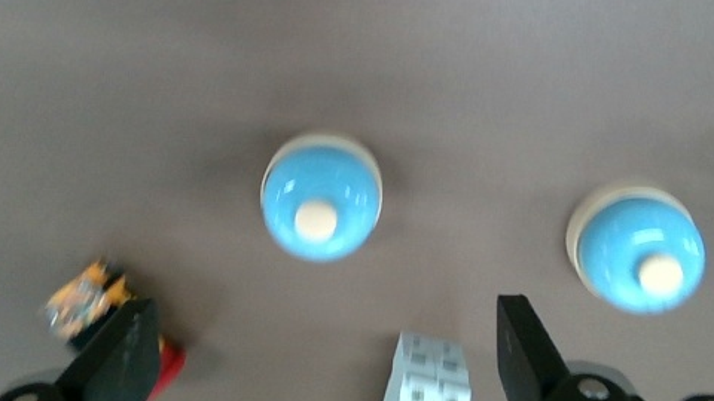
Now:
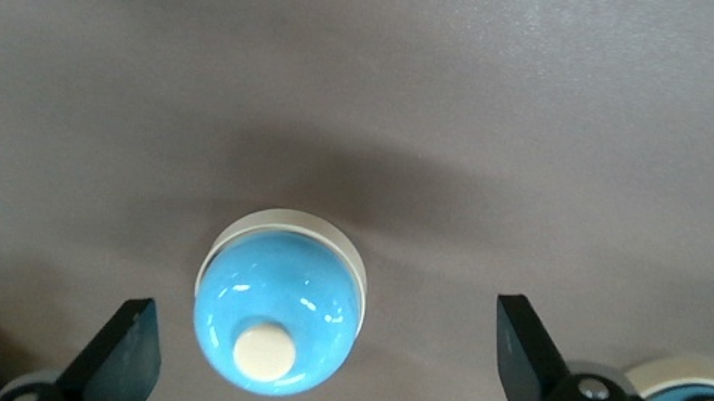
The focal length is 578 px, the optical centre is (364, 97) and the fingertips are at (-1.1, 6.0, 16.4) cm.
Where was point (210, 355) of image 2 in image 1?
[277, 238]
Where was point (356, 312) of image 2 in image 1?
[376, 194]
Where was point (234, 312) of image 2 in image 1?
[289, 203]
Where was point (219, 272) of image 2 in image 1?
[274, 182]
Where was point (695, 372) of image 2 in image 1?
[626, 185]
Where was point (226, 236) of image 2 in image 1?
[276, 158]
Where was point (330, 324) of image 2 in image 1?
[359, 203]
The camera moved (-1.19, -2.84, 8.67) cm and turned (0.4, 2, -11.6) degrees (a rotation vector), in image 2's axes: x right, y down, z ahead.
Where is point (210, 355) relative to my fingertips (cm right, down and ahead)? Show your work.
Match in image 1: (277, 238)
Lens distortion: small
With the camera's turn undone = (277, 238) rotated by (-0.4, -2, 11.6) degrees = (229, 221)
Parallax in y = 221 - 355 = -134 px
Pixels from centre = 221 - 97 = 124 px
Depth = (focal length * move down - pixels from centre * move ahead) / parallax = (578 * (-2.84) - 124 * 8.67) / (-134) = (-1641.52 - 1075.08) / (-134) = -2716.6 / (-134) = 20.3 cm
Right of the camera: about -5.5 cm
Down from the camera: about 9.2 cm
From the fingertips = (right, down, depth) - fingertips = (-5.5, 9.2, 20.3) - (-1.1, 6.0, 16.4) = (-4.4, 3.2, 3.9) cm
Is that point where the fingertips would close? no
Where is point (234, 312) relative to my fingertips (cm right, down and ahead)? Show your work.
Match in image 1: (289, 203)
Lens distortion: small
With the camera's turn undone = (289, 203) rotated by (-0.4, -2, 11.6) degrees = (248, 188)
Parallax in y = 188 - 312 = -124 px
Pixels from centre = 188 - 97 = 91 px
Depth = (focal length * move down - pixels from centre * move ahead) / parallax = (578 * (-2.84) - 91 * 8.67) / (-124) = (-1641.52 - 788.97) / (-124) = -2430.49 / (-124) = 19.6 cm
Right of the camera = (x - centre x) * depth / focal length = (234 - 364) * 19.6 / 578 = -4.4 cm
Down from the camera = (y - centre y) * depth / focal length = (312 - 97) * 19.6 / 578 = 7.3 cm
From the fingertips = (right, down, depth) - fingertips = (-4.4, 7.3, 19.6) - (-1.1, 6.0, 16.4) = (-3.3, 1.3, 3.2) cm
Is that point where the fingertips would close? no
